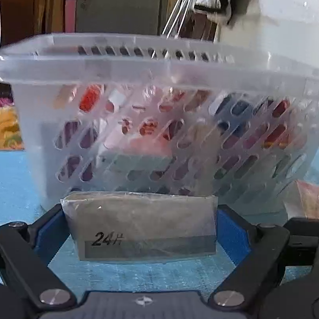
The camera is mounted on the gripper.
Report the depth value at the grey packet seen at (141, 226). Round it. 5 in
